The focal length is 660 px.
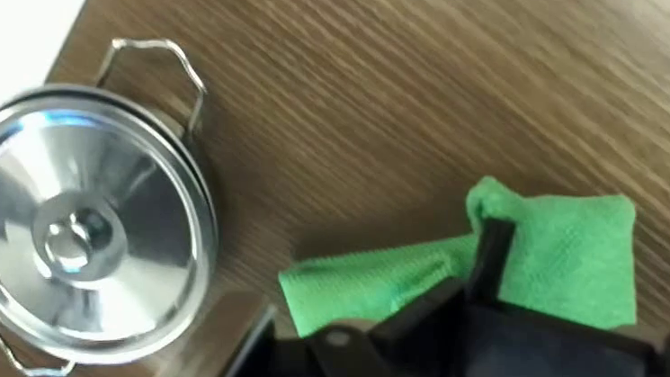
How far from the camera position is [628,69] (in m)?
0.231

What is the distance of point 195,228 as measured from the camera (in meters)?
0.233

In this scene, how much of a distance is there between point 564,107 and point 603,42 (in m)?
0.025

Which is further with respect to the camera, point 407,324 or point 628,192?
point 628,192

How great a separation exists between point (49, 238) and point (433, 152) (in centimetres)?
14.1

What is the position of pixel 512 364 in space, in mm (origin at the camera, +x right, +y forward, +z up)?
(33, 120, -33)

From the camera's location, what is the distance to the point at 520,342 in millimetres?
122

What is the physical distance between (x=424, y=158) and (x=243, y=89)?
7.2 cm

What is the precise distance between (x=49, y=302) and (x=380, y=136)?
0.452ft

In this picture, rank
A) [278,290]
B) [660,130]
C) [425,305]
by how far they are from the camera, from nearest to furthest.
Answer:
[425,305], [660,130], [278,290]

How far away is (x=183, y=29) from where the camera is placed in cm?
24.8

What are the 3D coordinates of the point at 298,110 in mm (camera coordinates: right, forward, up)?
(-14, 250, 29)

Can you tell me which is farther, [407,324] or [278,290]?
[278,290]

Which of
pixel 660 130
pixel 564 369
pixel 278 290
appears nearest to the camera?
pixel 564 369

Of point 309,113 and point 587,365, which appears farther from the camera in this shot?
point 309,113

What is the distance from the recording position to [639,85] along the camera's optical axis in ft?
0.761

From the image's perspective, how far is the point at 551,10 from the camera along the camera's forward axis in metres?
0.230

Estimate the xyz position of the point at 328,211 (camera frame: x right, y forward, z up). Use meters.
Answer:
(-0.002, 0.257, -0.009)

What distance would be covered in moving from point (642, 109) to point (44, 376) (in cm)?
26.8

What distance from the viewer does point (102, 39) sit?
25.3cm

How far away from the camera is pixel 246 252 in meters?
0.265

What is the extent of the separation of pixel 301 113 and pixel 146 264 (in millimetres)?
79

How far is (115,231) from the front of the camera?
0.233 metres
